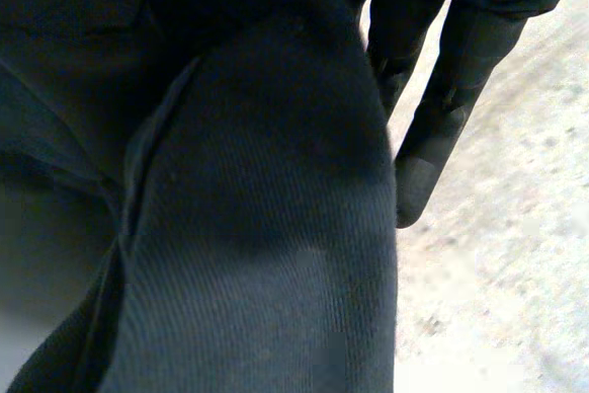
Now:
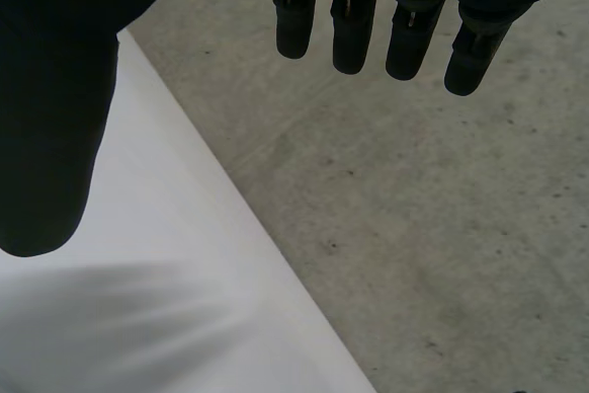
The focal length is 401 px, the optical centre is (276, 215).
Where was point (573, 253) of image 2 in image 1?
out of view
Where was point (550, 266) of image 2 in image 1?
out of view
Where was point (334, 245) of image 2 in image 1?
[436, 323]
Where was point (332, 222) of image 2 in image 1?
[433, 297]
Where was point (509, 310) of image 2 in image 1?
out of view
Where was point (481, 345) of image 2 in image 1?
out of view
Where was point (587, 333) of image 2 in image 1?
out of view
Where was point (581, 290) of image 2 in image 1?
out of view
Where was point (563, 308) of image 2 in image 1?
out of view
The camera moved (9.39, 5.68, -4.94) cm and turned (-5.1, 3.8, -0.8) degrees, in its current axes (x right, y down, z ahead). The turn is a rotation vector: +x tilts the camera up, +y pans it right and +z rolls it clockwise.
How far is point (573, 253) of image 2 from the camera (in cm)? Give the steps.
Match in image 1: out of view, so can't triangulate
Depth ≈ 53.3 cm
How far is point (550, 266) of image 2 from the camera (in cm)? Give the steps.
Match in image 1: out of view, so can't triangulate
Depth ≈ 54.1 cm
